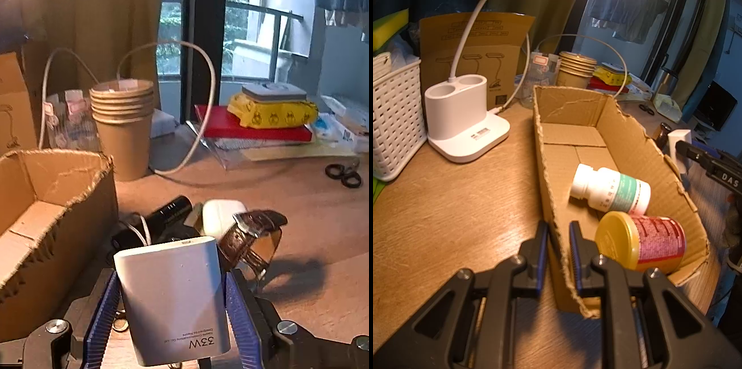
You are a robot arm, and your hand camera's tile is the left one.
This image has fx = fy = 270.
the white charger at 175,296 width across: 4.2 centimetres
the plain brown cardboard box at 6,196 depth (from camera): 24.7 centimetres
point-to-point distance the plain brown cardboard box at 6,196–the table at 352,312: 34.2 centimetres
